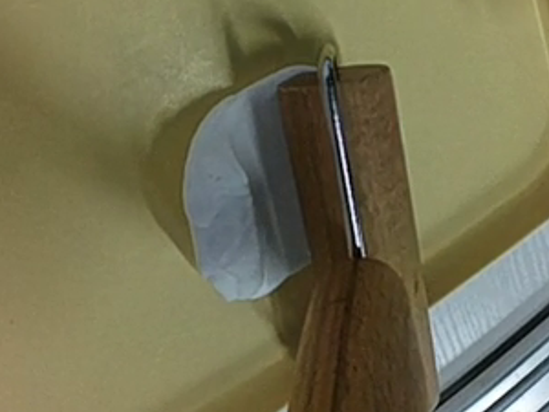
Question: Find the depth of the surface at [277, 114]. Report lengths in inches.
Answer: 6 inches

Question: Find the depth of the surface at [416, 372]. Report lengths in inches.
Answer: 4 inches

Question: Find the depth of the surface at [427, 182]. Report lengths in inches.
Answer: 8 inches

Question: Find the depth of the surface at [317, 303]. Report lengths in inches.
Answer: 5 inches

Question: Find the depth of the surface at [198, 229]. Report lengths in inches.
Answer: 6 inches

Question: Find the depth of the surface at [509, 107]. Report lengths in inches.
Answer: 8 inches

